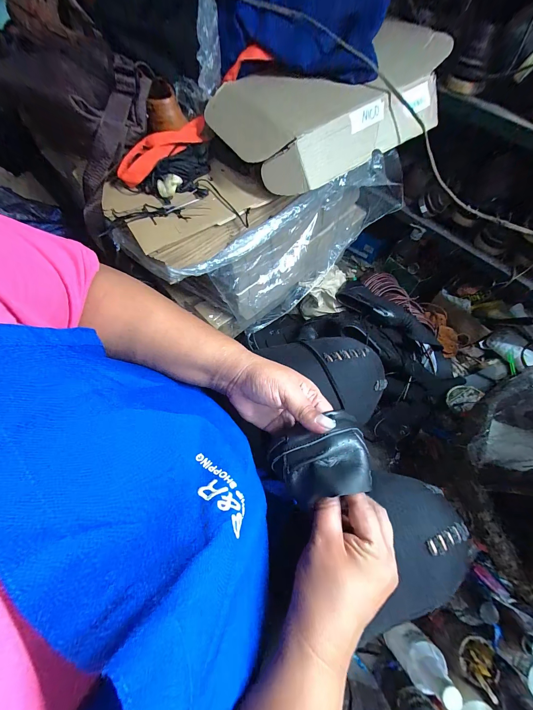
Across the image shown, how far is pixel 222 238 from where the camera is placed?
1.486 feet

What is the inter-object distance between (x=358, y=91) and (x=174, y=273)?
39.0 cm

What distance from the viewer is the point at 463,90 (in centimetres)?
46.0

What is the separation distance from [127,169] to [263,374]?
41.8cm

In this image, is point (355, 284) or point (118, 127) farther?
point (355, 284)

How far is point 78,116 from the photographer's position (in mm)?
402

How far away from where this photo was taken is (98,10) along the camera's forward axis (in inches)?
21.72

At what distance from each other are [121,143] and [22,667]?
585mm

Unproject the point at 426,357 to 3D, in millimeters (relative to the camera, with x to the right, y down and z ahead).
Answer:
(453, 6, 775)

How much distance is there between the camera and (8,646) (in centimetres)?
10.1

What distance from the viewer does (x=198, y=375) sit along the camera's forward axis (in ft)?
0.982

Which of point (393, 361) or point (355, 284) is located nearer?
point (393, 361)

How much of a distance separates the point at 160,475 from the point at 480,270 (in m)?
0.877

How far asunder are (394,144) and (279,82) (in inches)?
8.44

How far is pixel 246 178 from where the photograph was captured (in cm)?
47.3

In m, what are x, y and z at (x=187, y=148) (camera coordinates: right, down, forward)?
(-0.134, -0.350, 0.462)

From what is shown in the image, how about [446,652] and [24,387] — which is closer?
[24,387]

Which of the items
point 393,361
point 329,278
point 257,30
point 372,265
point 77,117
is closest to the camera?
point 77,117

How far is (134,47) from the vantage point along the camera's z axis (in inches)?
18.97

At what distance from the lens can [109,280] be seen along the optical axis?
0.930 feet

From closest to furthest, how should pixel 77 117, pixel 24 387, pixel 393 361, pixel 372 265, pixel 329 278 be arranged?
pixel 24 387 < pixel 77 117 < pixel 393 361 < pixel 329 278 < pixel 372 265

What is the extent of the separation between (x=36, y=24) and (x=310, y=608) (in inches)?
40.57

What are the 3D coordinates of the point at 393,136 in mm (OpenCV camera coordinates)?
(201, -344, 432)
